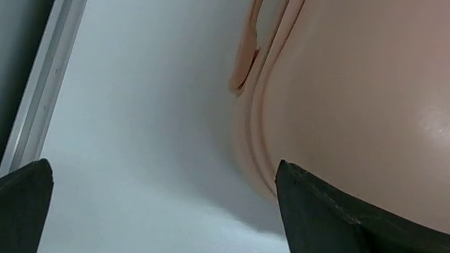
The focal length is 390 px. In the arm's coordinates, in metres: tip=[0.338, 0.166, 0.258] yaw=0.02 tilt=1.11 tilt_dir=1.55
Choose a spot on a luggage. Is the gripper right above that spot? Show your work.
Luggage: pixel (367, 90)
Going straight down, the gripper lands at: (151, 198)
Gap right in the picture ≈ 0.112 m
Gap up in the picture ≈ 0.047 m
Picture right, in the arm's axes = (cos(yaw), sin(yaw)) = (cos(0.02), sin(0.02)) = (1.000, 0.020)
Picture up, in the arm's axes = (-sin(yaw), cos(yaw)) = (-0.020, 1.000)
Move = gap right · picture right + gap up · picture up = 0.112 · (1.000, 0.020) + 0.047 · (-0.020, 1.000) = (0.111, 0.049) m
Target = tip + move = (0.338, 0.166) + (0.111, 0.049) = (0.449, 0.215) m
Length of the move = √(0.111² + 0.049²) = 0.121 m
Lined up (within 0.02 m)? 0.121 ≥ 0.02, so no
